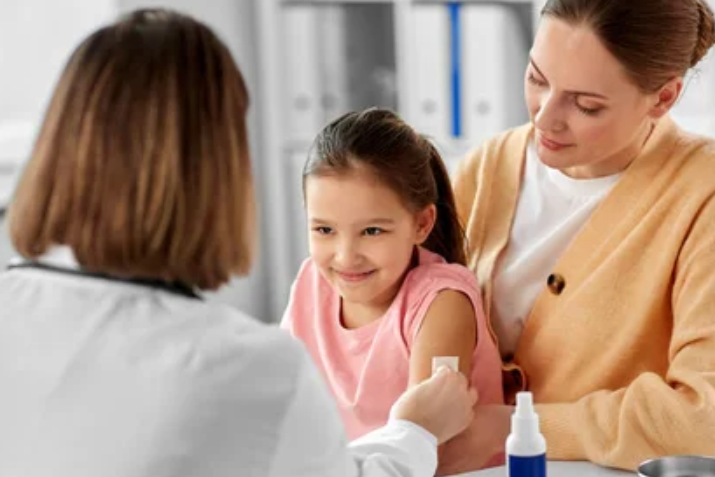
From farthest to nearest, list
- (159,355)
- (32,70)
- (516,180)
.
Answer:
(32,70)
(516,180)
(159,355)

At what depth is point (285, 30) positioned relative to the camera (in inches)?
171

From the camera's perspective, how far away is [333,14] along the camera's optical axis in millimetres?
4296

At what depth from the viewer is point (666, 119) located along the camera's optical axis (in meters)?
2.11

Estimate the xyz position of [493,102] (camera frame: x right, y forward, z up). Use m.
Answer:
(0.35, 4.00, 0.35)

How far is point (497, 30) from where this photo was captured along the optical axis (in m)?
3.95

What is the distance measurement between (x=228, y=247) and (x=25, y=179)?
192mm

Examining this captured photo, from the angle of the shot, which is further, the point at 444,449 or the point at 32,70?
the point at 32,70

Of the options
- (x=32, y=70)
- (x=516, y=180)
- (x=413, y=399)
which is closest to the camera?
(x=413, y=399)

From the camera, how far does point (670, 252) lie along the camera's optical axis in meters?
1.97

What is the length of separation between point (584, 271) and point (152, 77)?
0.84m

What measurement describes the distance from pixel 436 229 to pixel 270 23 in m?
2.30

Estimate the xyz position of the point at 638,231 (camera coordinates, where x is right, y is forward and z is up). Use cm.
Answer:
(36, 201, 1)

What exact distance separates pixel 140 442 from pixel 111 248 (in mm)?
177

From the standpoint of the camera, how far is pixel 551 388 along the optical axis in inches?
81.8

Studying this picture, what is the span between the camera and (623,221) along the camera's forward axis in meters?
2.03

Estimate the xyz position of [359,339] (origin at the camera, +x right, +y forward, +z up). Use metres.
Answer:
(0.00, 2.07, -0.13)

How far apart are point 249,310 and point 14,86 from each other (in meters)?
0.98

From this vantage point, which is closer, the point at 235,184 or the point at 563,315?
the point at 235,184

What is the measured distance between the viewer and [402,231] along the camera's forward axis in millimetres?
2038

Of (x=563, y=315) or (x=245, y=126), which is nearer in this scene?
(x=245, y=126)

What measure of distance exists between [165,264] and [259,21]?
10.1 feet

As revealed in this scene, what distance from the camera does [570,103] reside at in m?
1.99
